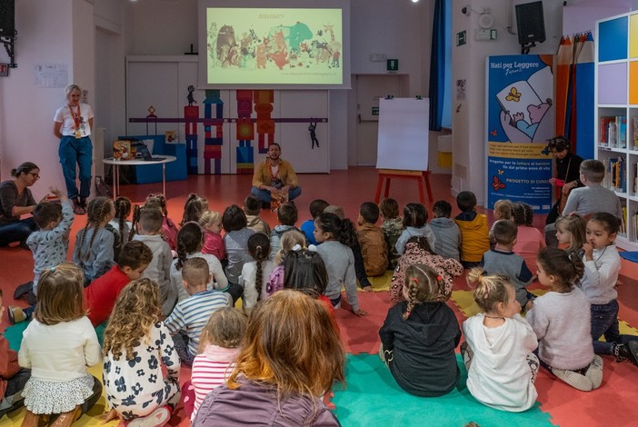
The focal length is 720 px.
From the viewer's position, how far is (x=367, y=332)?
15.0ft

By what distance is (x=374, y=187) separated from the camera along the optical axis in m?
11.2

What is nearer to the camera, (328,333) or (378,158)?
(328,333)

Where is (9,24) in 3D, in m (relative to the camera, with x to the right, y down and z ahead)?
(-3.73, -2.28, 8.70)

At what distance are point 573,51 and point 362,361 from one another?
5.73 metres

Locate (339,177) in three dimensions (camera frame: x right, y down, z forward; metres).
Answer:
(0.36, -0.63, 12.66)

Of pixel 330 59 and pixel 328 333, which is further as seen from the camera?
pixel 330 59

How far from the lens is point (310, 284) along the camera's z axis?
402cm

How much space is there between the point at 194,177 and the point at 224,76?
193 centimetres

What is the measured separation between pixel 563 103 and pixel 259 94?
6.19 meters

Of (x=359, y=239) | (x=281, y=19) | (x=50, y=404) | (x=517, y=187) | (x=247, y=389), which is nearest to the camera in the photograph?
(x=247, y=389)

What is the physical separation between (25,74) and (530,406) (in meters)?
7.93

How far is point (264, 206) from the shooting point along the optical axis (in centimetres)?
907

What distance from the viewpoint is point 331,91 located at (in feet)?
45.8

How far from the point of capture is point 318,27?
13102 millimetres

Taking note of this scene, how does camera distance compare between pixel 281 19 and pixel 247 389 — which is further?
pixel 281 19

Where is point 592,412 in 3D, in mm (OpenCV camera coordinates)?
(1306, 954, 3453)

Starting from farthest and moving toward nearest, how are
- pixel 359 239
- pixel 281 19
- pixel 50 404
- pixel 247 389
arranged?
pixel 281 19 → pixel 359 239 → pixel 50 404 → pixel 247 389

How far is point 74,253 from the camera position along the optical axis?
4941mm

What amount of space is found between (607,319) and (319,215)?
191cm

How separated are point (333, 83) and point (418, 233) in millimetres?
8218

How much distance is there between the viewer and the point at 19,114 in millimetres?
9305

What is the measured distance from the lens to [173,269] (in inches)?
180
